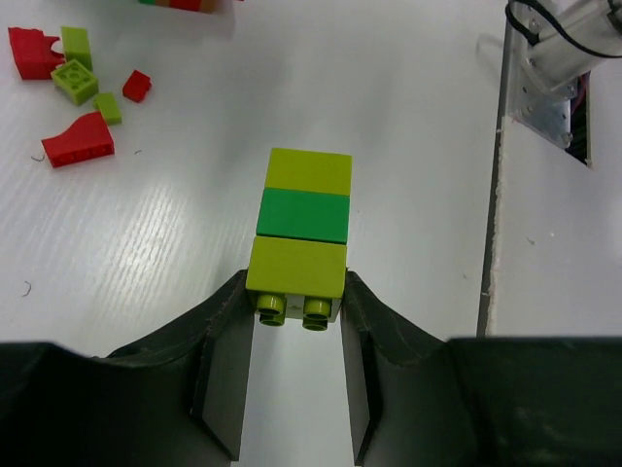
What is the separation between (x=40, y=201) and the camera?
0.197 meters

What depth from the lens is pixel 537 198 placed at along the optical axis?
1.183 feet

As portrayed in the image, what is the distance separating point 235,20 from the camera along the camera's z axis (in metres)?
0.273

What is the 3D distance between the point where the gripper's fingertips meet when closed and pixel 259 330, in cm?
9.2

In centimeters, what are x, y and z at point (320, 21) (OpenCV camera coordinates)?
(0.5, -17.1, 30.6)

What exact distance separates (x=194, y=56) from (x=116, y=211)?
0.118m

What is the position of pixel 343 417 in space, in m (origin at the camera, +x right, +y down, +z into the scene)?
(0.018, 0.115, 0.237)

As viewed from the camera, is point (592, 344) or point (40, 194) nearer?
point (592, 344)

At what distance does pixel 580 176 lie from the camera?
1.309ft

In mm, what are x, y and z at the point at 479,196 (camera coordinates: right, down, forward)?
(146, -33, 336)

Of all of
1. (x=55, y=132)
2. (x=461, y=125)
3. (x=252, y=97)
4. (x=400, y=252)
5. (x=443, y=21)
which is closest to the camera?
(x=55, y=132)

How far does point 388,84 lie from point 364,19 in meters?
0.062

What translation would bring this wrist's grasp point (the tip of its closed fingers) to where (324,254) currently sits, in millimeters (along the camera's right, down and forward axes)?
(10, -12, -22)

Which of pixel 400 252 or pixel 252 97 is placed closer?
pixel 252 97

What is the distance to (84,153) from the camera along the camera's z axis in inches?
7.98

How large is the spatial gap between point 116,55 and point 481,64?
1.099 feet

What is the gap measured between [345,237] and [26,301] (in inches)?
6.44

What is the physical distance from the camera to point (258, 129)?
0.260 meters

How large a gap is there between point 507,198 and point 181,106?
0.930ft

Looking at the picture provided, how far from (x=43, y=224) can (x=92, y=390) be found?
0.190m

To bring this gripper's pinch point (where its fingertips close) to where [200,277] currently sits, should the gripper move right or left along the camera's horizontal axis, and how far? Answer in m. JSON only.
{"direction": "left", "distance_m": 0.059}

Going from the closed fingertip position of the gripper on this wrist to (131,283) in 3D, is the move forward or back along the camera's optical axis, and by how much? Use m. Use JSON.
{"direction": "forward", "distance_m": 0.056}

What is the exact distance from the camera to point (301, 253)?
12.7 centimetres

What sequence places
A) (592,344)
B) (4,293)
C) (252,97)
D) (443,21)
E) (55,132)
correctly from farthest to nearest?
1. (443,21)
2. (252,97)
3. (55,132)
4. (4,293)
5. (592,344)

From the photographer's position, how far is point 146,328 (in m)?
0.203

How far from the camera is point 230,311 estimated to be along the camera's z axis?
0.338 feet

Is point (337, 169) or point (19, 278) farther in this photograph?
point (19, 278)
